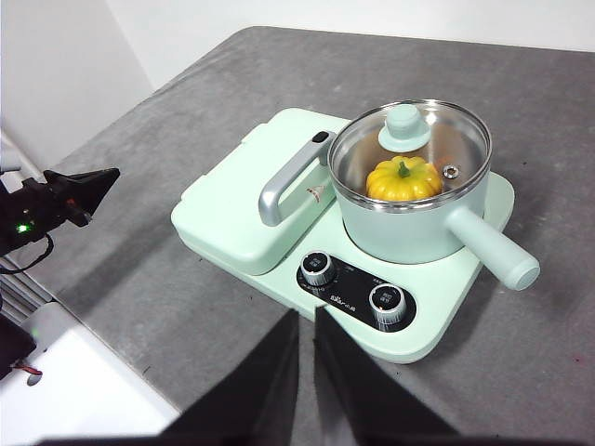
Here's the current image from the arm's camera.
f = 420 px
Question: Can you tell me whether the small steamer or the flat mint-green griddle cover is closer to the camera?
Answer: the small steamer

Question: Give me the range from the camera to the pumpkin. I need it in mm.
Answer: about 439 mm

Question: Longest visible extent of the lid, in mm?
Answer: about 154 mm

Question: Give me the depth of the lid. I need it in mm.
Answer: about 394 mm

